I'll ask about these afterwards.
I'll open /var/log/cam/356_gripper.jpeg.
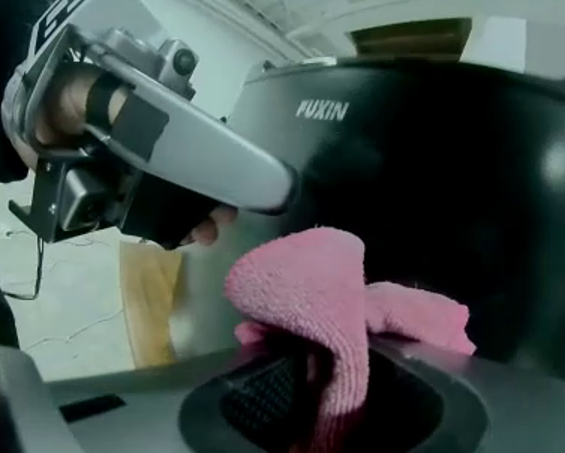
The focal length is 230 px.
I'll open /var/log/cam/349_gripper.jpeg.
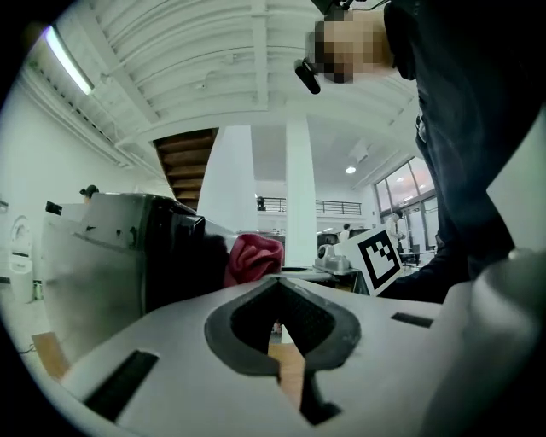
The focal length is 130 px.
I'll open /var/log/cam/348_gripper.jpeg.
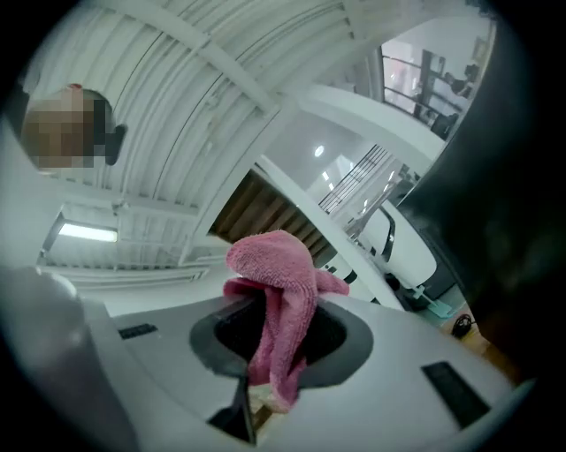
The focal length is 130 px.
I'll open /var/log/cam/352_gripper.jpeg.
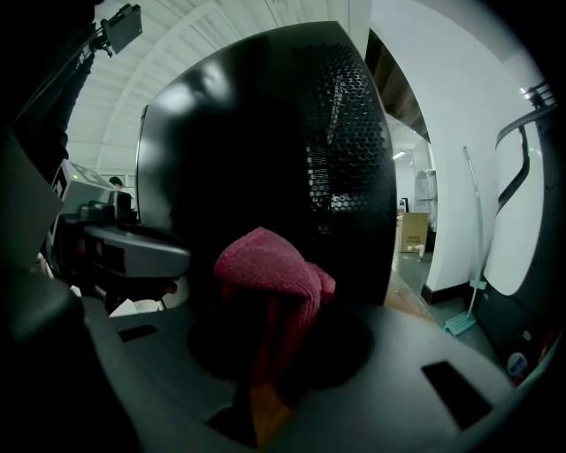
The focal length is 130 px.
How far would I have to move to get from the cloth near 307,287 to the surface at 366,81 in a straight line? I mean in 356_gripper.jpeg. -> Around 5.8 inches.
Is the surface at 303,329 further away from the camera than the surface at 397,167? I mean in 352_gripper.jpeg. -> No.
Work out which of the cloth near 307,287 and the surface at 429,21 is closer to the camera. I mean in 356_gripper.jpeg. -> The cloth near 307,287.
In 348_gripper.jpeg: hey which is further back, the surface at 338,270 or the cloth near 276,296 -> The surface at 338,270.
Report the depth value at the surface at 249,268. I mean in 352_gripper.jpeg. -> Around 3.4 inches.
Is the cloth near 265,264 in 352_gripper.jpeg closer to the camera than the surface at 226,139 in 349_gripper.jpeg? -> Yes.
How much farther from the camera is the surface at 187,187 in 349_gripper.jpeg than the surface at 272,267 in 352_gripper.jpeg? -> 87.5 inches.
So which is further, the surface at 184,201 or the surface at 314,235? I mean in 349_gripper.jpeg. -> The surface at 184,201.
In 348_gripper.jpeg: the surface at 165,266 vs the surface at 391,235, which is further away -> The surface at 165,266.
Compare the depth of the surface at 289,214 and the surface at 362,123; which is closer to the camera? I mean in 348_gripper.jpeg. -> The surface at 362,123.
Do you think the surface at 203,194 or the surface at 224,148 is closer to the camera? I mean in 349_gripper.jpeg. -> The surface at 203,194.
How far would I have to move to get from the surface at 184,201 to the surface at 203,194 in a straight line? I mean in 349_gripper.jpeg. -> Around 72.3 inches.
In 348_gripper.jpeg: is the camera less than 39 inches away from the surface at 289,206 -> No.
